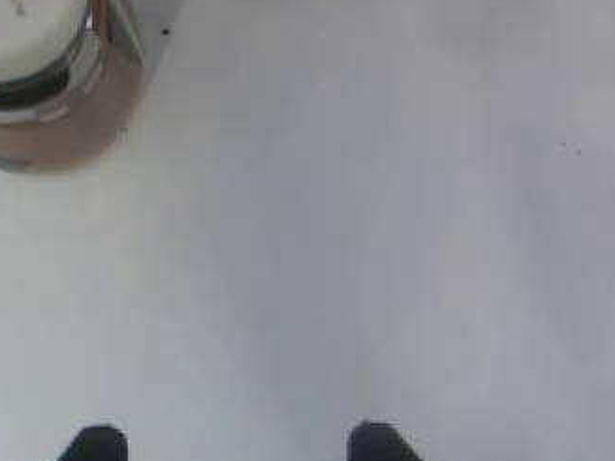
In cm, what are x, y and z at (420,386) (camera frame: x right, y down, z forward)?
(3.9, 5.4, 32.6)

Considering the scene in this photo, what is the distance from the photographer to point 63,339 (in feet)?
0.984

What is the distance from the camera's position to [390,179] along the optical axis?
321 millimetres

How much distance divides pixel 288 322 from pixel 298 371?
0.017m

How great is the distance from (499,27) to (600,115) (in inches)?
1.88

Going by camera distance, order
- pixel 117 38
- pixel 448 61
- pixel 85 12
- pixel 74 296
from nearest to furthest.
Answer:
pixel 85 12, pixel 117 38, pixel 74 296, pixel 448 61

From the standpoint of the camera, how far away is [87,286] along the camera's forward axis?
0.987 feet

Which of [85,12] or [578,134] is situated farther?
[578,134]

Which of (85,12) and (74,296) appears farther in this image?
(74,296)

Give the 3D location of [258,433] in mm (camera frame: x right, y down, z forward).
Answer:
(-17, 70, 315)

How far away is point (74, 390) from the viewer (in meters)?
0.301

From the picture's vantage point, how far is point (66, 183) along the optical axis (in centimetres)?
29.8

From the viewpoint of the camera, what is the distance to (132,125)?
30.2 cm

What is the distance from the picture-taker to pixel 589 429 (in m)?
0.340

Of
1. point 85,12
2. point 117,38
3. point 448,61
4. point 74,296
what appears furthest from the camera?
point 448,61

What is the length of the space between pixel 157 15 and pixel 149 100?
1.09 inches

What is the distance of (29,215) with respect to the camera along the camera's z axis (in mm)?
296

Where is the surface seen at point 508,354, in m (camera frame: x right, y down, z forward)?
(0.070, 0.044, 0.333)

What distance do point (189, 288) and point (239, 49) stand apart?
0.082 meters

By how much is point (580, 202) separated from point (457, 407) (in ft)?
0.274

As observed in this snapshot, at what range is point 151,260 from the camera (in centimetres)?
30.5

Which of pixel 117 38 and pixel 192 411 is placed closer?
pixel 117 38

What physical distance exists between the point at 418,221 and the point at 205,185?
0.075m
